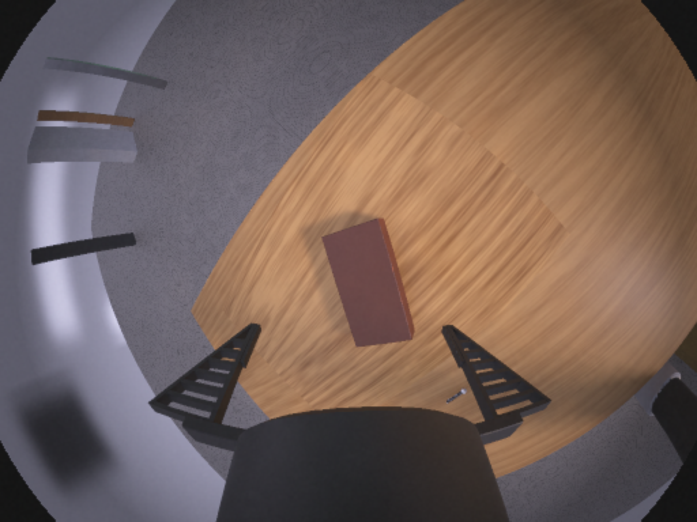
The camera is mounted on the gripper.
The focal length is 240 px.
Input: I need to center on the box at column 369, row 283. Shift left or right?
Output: Right.
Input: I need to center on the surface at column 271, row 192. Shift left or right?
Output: Left.
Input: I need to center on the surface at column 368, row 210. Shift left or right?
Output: Right.
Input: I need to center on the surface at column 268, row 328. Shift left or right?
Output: Left.
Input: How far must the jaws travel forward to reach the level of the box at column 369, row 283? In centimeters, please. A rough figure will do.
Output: Approx. 12 cm.
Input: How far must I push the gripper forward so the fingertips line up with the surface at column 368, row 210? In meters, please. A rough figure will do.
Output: Approx. 0.16 m.
